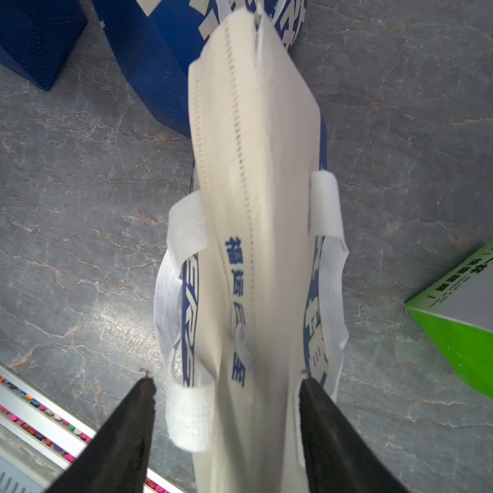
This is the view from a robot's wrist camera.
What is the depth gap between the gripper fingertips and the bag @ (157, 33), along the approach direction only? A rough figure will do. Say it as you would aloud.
fifteen centimetres
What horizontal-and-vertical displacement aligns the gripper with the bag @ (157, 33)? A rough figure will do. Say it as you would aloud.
left by four centimetres / up by twelve centimetres
